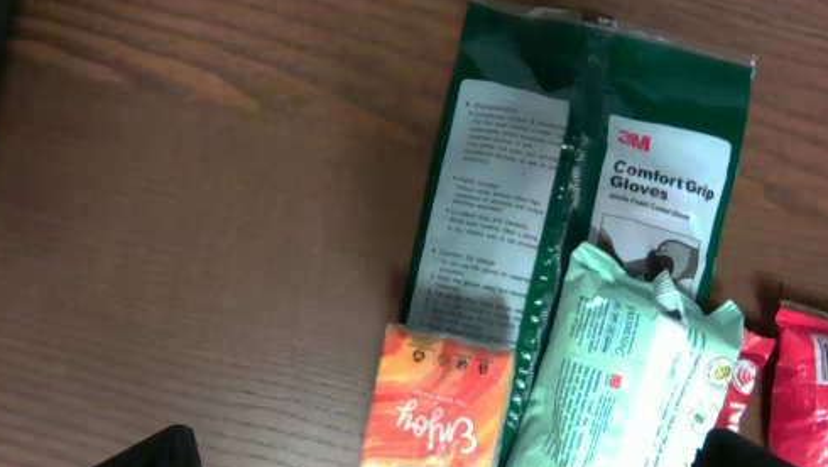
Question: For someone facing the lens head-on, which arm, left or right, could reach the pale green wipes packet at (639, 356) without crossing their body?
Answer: left

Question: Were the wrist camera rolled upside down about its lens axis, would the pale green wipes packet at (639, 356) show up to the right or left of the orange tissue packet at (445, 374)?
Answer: left

